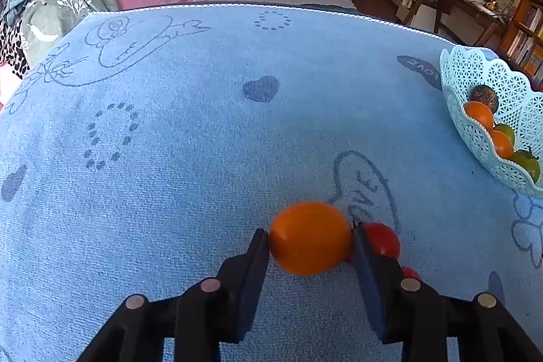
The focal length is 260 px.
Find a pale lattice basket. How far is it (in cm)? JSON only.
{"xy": [520, 97], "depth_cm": 26.2}
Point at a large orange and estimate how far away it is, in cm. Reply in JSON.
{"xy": [309, 235], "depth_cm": 11.6}
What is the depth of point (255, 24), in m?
0.295
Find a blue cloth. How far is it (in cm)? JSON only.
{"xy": [163, 134], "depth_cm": 16.5}
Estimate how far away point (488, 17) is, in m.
1.205
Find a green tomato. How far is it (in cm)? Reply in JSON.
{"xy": [524, 158], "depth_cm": 16.7}
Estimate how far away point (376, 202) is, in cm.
17.2
